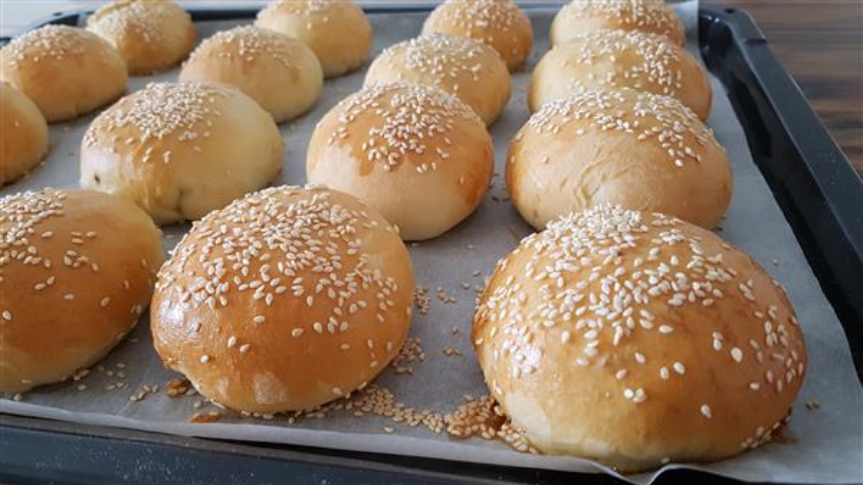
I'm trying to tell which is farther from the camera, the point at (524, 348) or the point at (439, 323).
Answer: the point at (439, 323)
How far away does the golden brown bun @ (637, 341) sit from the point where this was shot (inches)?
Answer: 12.3 inches
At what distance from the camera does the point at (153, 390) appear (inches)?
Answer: 13.9 inches
